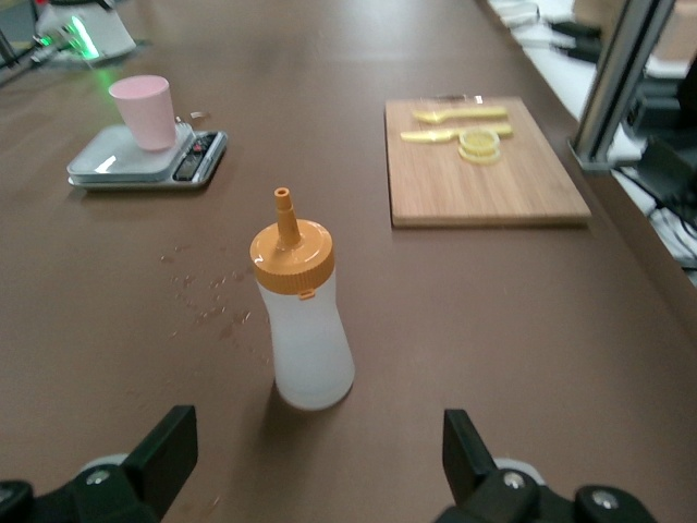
> Can you tell how far the bottle at [305, 317] is from the camera? Roughly is fine.
about 0.29 m
> What's the straight distance from pixel [199, 361] over to the bottle at [305, 317]? Roughly is fine.
about 0.17 m
> Taking 0.1 m as the threshold, is pixel [636, 457] beyond it from the camera? Write 1 for yes and 0 for no.
1
> Which is at a greater distance from the camera, pixel [424, 250] or pixel [640, 325]?
pixel [424, 250]
> How far is pixel [484, 301] from me, looking through this camera? Roughly is fine.
about 0.44 m
